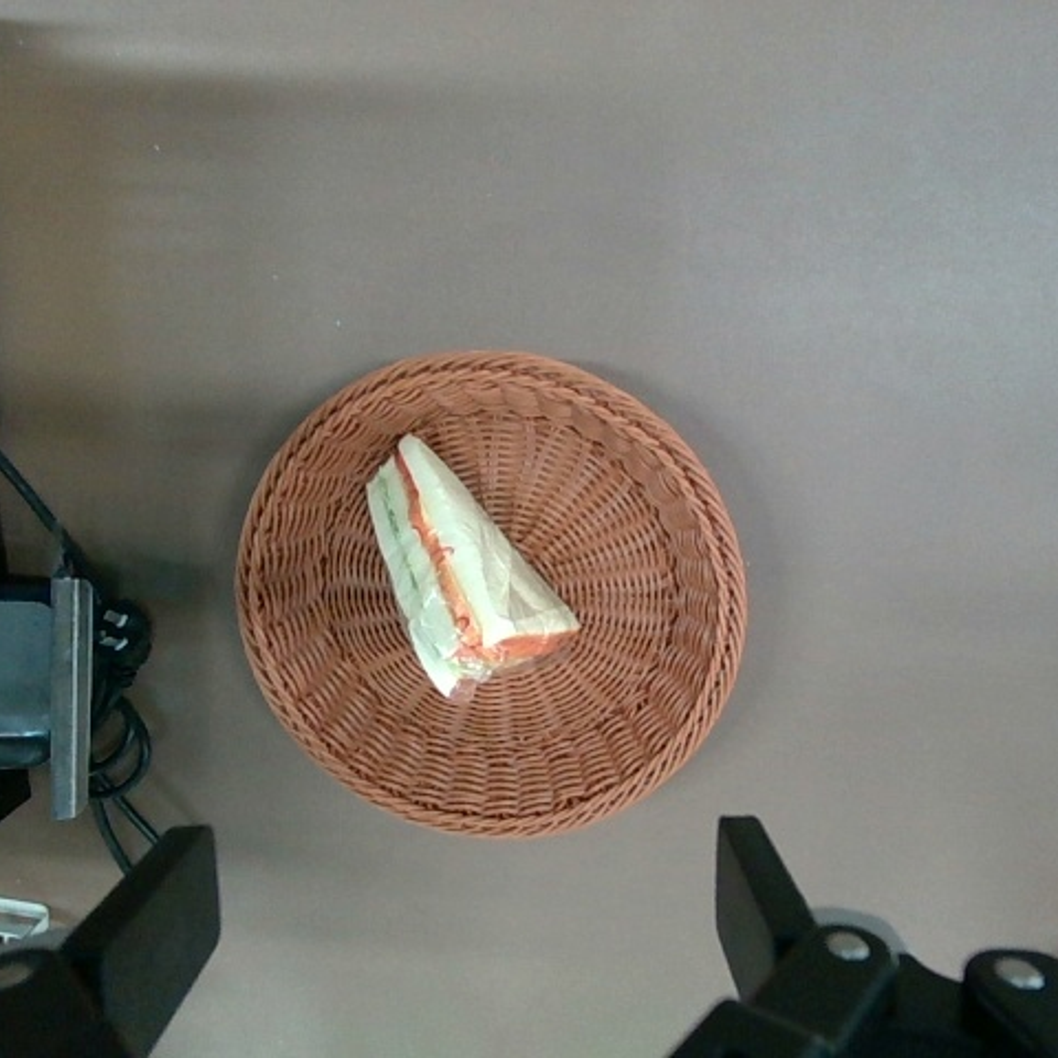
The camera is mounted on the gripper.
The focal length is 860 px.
Query: the sandwich @ (461, 565) how wide
Report lengths in inches. Number only.
Result: 2.8
Query: Guess how far the basket @ (651, 662) is from the lens. Report lengths in inches. Number only.
Result: 21.0
Query: is the basket @ (651, 662) thinner than 20 in across
True or false?
Result: True
Query: Determine the distance from the sandwich @ (461, 565) to the basket @ (651, 662). Report lengths in inches. Number only.
Result: 6.3
